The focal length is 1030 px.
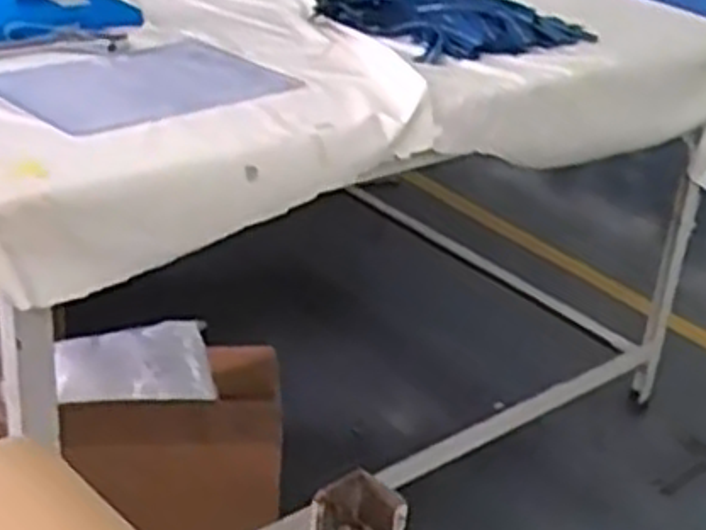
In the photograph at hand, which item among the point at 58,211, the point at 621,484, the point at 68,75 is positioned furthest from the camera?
the point at 621,484

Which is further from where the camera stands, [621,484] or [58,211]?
[621,484]

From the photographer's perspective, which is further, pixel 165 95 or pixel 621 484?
pixel 621 484

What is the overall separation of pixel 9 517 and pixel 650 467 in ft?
6.101

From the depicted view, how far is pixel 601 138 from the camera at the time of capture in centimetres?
160.4

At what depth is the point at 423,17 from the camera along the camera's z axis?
1520 millimetres

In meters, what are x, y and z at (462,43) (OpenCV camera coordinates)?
(0.156, -0.315, 1.460)

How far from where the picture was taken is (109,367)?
154.6 centimetres

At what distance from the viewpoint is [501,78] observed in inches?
54.55

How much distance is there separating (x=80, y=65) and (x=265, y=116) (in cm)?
30.1

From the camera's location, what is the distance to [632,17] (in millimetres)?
1732

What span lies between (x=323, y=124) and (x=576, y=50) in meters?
0.593

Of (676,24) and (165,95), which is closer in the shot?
(165,95)

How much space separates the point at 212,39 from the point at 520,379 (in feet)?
4.977

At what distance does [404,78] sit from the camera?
4.182ft

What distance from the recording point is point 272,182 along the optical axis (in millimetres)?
1095

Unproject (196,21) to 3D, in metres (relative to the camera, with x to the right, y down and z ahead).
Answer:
(-0.235, -0.365, 1.552)

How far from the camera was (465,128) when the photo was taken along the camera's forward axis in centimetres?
130.4

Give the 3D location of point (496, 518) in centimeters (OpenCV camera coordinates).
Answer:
(25.2, 44.5, 179.9)

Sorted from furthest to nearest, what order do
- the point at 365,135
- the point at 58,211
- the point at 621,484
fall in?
the point at 621,484 → the point at 365,135 → the point at 58,211

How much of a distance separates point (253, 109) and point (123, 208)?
9.51 inches

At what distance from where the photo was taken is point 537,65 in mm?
1457
